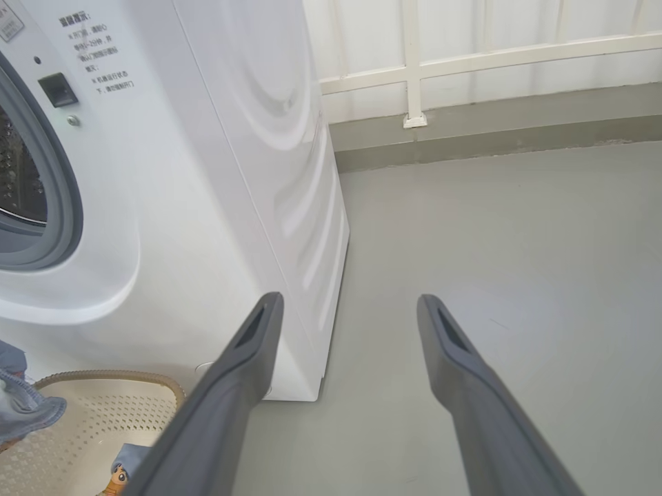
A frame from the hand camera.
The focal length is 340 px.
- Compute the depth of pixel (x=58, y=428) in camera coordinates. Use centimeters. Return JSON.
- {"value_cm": 46.8}
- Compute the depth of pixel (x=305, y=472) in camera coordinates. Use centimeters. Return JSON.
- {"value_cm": 41.2}
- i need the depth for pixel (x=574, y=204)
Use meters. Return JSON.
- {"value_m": 0.671}
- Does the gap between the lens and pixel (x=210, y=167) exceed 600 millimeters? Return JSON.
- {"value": false}
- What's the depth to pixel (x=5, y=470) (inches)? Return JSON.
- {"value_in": 16.1}
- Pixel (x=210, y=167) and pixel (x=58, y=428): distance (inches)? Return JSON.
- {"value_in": 18.8}
